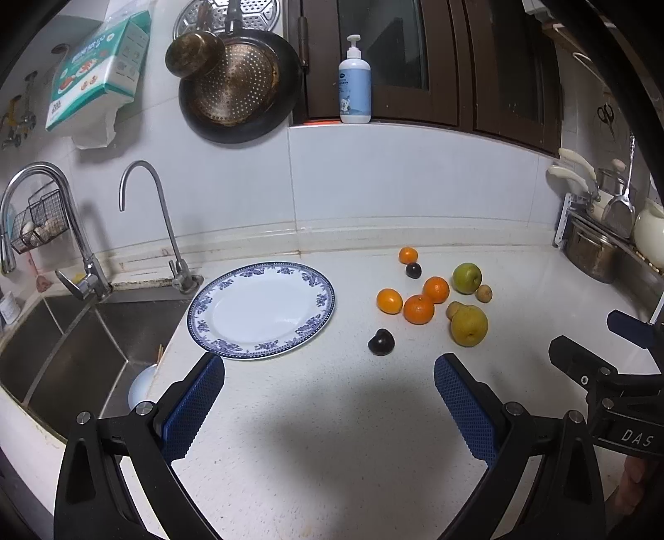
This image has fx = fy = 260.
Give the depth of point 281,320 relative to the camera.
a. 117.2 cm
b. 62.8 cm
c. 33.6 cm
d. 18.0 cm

c

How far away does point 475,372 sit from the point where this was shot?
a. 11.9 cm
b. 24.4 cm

b

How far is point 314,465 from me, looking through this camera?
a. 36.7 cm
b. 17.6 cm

b

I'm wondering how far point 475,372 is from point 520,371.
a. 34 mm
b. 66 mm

b

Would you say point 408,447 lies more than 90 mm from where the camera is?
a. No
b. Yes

b

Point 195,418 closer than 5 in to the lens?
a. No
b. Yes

b

